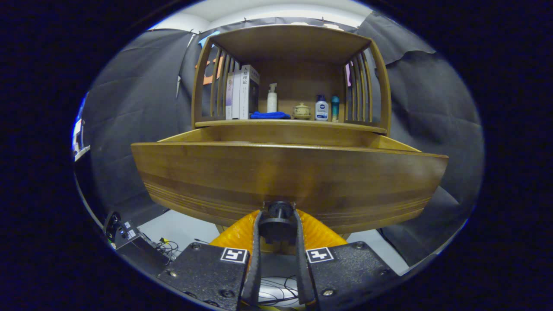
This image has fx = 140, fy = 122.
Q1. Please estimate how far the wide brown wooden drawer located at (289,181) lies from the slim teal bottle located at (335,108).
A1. 0.598 meters

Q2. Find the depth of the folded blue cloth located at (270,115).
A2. 0.516 meters

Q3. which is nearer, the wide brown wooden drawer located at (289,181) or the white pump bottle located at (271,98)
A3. the wide brown wooden drawer

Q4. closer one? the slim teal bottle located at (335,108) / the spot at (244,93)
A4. the spot at (244,93)

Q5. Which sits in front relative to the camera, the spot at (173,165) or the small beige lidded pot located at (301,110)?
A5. the spot at (173,165)

